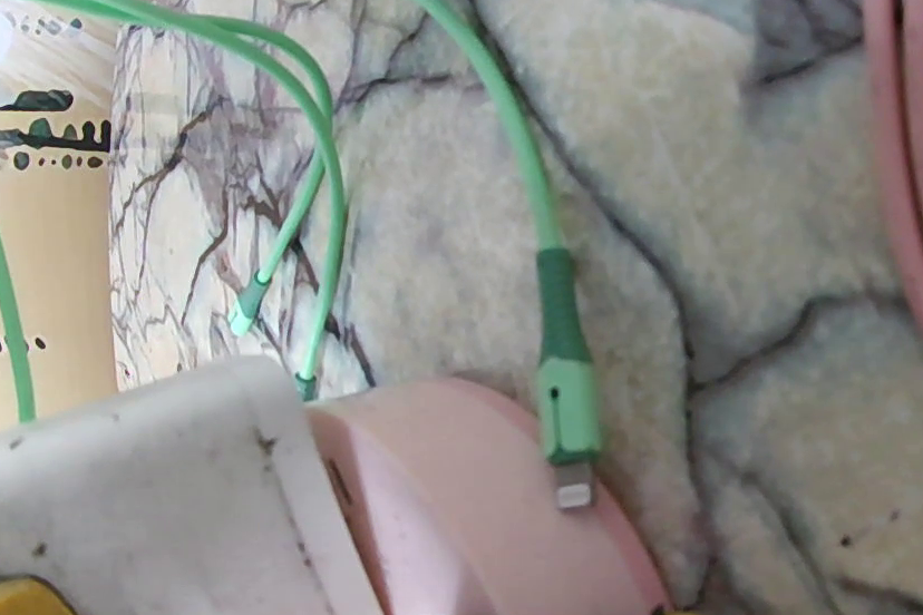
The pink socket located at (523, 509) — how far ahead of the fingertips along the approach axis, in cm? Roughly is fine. 1
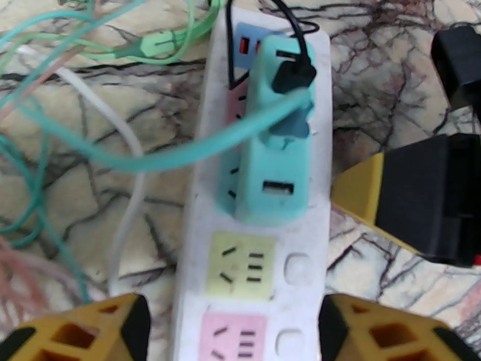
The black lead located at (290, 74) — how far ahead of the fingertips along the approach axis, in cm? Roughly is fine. 7
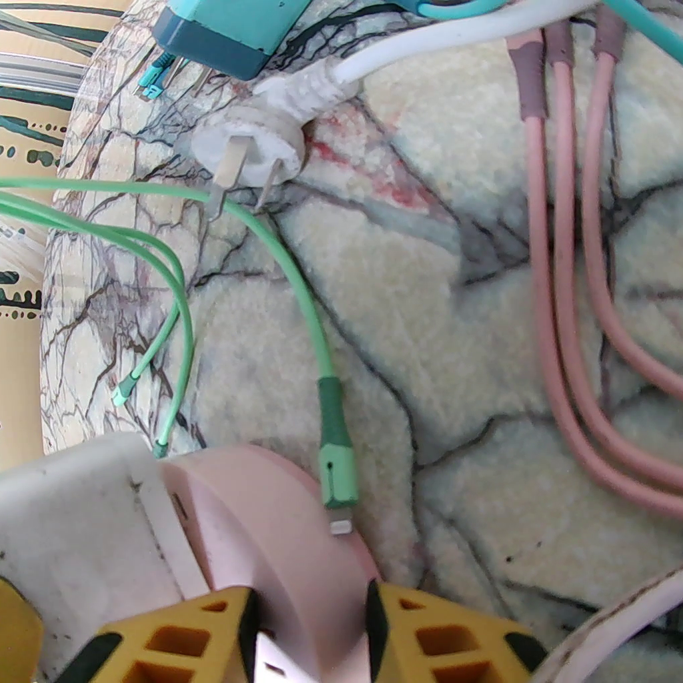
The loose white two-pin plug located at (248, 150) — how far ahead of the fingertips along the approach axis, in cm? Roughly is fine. 6
